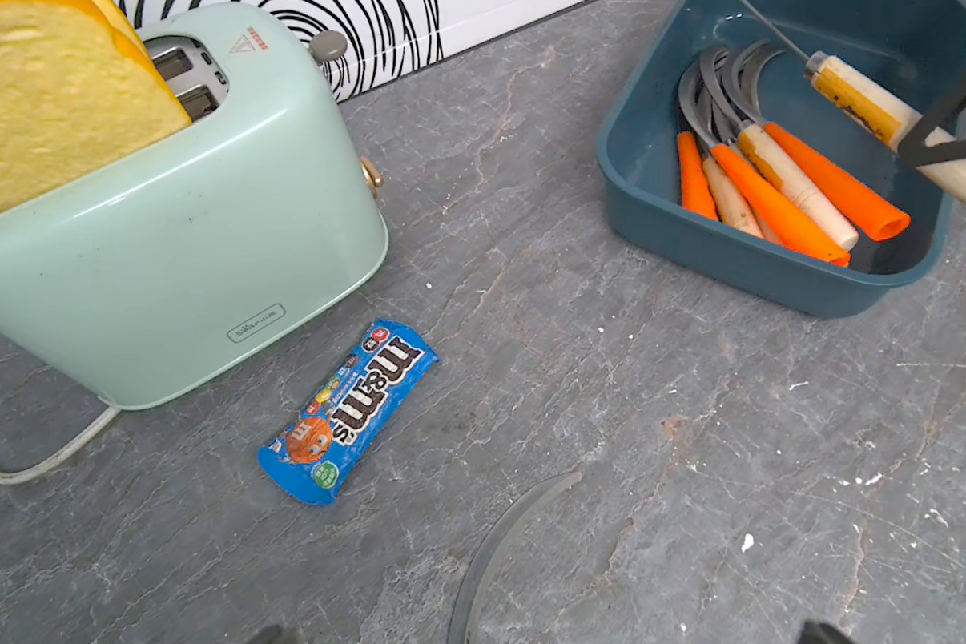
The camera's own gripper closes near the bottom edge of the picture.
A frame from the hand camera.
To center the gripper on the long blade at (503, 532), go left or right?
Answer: Left.
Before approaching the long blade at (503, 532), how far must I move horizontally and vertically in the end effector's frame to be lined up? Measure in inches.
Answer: Left 1.0 inches, down 6.8 inches.
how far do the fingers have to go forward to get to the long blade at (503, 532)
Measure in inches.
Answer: 7.6 inches.
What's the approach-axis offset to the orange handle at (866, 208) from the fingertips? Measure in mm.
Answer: 325 millimeters.
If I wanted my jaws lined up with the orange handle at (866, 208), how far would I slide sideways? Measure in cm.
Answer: Right 23.4 centimeters.
